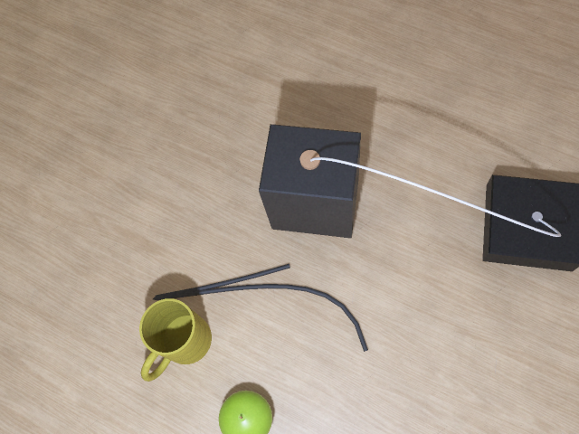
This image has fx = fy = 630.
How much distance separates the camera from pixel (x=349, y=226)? 855 millimeters
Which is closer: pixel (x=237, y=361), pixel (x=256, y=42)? Pixel (x=237, y=361)
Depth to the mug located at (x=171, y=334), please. 878 millimeters
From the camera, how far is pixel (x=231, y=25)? 1046 millimeters
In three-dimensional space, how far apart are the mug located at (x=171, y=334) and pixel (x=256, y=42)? 490 millimeters
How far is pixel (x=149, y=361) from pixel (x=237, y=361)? 132 millimeters
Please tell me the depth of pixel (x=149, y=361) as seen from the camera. 781 millimeters
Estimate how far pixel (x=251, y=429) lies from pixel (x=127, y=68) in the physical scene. 610 millimeters
